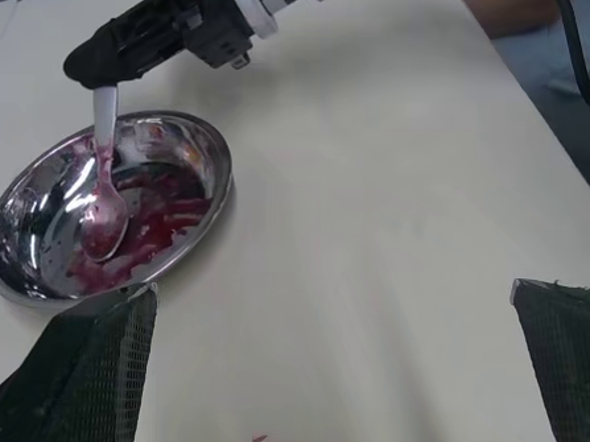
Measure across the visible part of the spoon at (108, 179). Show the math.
Physical size ≈ 9.9 cm
Endpoints: (101, 262), (117, 92)
Apparent size = sqrt((117 - 101)^2 + (262 - 92)^2) = 171 px
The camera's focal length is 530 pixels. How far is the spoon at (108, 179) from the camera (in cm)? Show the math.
Distance = focal length * physical size / apparent size = 530 * 9.9 / 171 = 30.7 cm
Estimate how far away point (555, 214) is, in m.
0.235
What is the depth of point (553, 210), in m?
0.236
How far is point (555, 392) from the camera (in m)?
0.088
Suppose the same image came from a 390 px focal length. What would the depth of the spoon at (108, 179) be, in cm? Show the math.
Distance = focal length * physical size / apparent size = 390 * 9.9 / 171 = 22.6 cm
